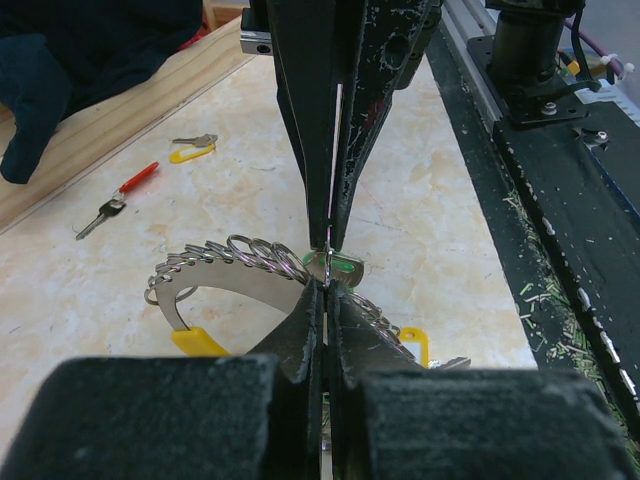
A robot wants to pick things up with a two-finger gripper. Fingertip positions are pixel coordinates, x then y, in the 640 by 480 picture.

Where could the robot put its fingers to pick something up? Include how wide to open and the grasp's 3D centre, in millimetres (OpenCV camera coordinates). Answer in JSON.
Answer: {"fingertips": [[121, 180], [143, 198]], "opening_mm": 47, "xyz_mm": [-191, -51, 384]}

